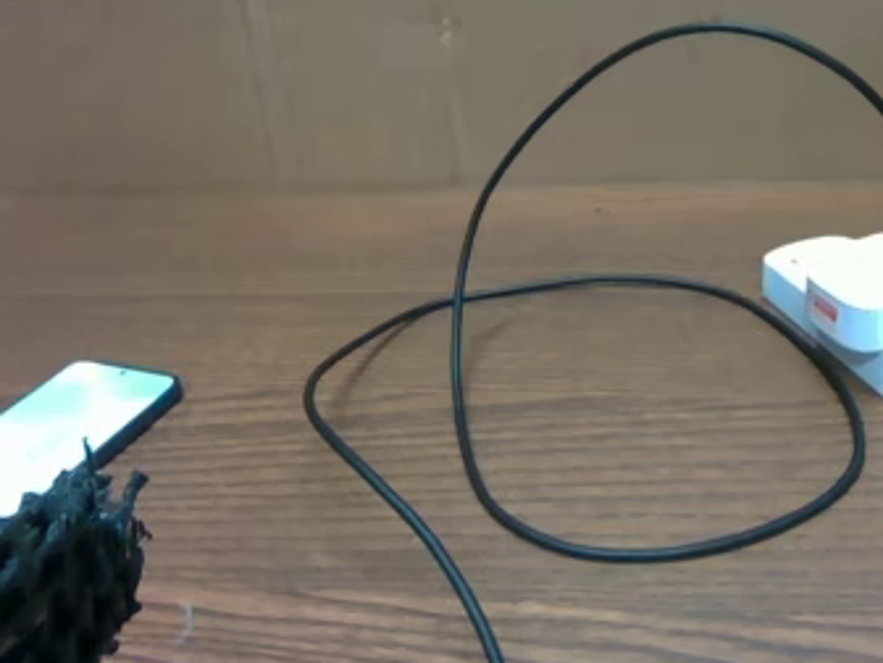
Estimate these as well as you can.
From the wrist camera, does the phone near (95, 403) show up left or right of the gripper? My answer: left.
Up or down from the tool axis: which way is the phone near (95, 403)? It's down in the gripper's frame.
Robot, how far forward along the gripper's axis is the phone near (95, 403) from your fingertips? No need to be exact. The phone near (95, 403): 11 inches.
